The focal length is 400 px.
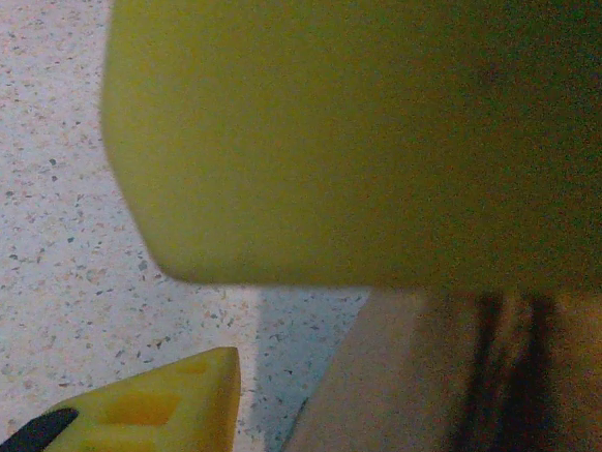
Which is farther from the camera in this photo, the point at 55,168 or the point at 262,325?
the point at 55,168

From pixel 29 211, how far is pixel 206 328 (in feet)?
0.36

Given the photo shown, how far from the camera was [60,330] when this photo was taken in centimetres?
17.2

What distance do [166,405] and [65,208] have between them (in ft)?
0.55

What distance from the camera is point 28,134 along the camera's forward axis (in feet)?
0.73

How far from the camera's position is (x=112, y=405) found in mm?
65

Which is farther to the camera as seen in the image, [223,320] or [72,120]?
[72,120]

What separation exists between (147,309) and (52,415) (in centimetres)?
12.3

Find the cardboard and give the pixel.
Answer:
(426, 389)

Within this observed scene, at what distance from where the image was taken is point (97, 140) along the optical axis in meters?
0.23

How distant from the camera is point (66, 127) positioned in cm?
22.8

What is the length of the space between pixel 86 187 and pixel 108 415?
0.18 metres

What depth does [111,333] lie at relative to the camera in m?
0.17

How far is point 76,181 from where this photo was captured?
21.1cm

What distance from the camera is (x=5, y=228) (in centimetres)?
19.3

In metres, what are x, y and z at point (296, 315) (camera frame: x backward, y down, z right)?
(-0.186, 0.041, -0.002)

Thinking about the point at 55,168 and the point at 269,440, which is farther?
the point at 55,168

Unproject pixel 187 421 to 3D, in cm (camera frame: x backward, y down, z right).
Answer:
(-6.2, 3.0, -1.8)
